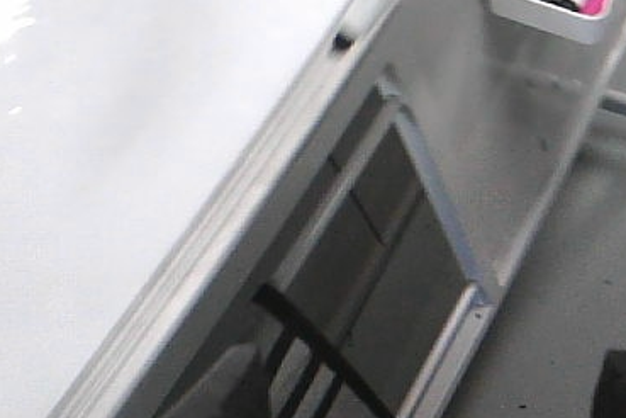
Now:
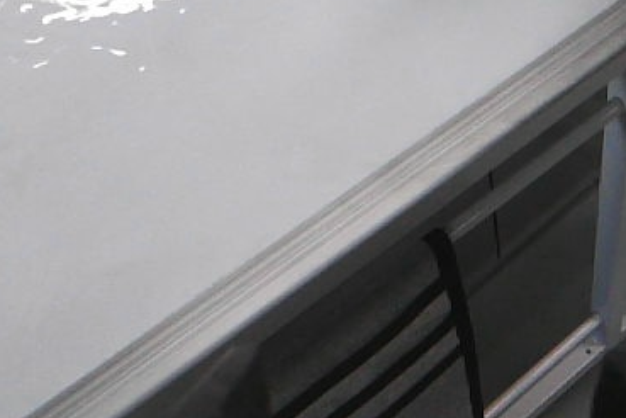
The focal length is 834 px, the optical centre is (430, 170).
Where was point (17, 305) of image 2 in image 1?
out of view
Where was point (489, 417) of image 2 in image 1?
[405, 416]
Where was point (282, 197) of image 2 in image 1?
[54, 345]
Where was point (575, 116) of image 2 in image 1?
[355, 127]
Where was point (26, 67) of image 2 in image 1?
out of view
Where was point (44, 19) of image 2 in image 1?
out of view
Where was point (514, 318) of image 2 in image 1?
[421, 296]
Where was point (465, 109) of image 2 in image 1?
[216, 183]
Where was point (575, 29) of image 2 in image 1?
[298, 66]
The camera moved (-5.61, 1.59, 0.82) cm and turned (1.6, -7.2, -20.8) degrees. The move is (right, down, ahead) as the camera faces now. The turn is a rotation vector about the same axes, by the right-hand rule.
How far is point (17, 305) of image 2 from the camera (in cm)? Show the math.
Match in image 1: out of view, so can't triangulate
Estimated depth ~ 26.6 cm
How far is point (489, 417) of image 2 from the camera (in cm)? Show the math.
Match in image 1: (405, 416)
Lens distortion: small
Corrected for the turn = (405, 416) rotated by (-1.6, 7.2, 20.8) degrees = (417, 434)
Shift in x = 417 - 489 = -72 px
Pixels from centre = 417 - 430 = -13 px
Depth = (focal length * move right - pixels from centre * move ahead) / shift = (834 * (-5.61) - (-13) * 0.82) / (-72) = (-4678.74 - (-10.66)) / (-72) = -4668.08 / (-72) = 64.8 cm
